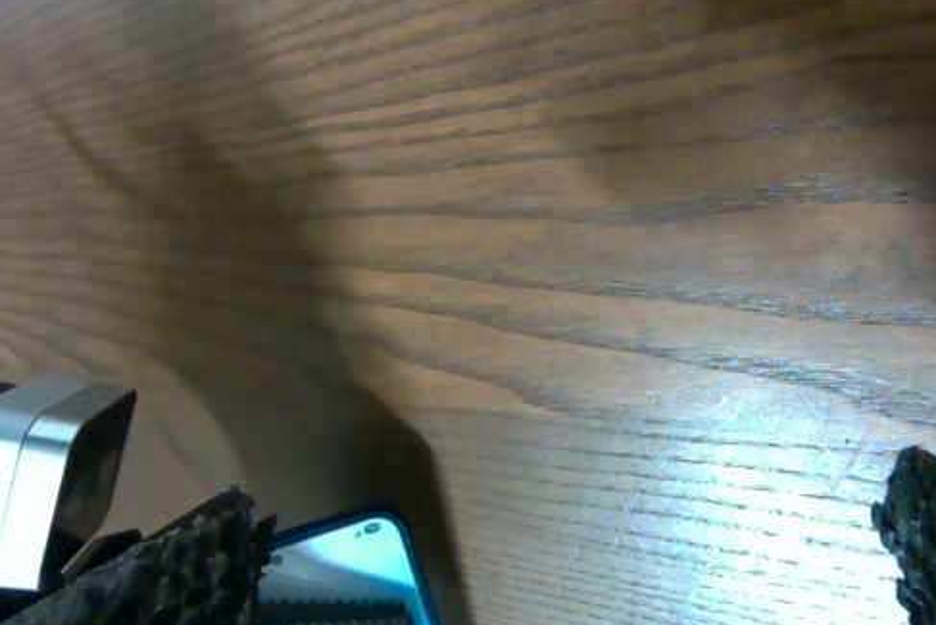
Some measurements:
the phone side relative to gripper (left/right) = Left
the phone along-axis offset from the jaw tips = 63 millimeters
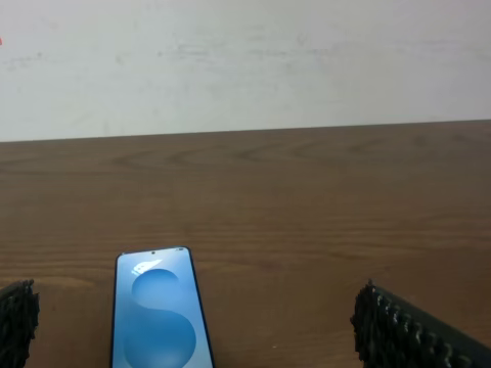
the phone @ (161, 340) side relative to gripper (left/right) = Left
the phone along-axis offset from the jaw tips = 103 millimeters
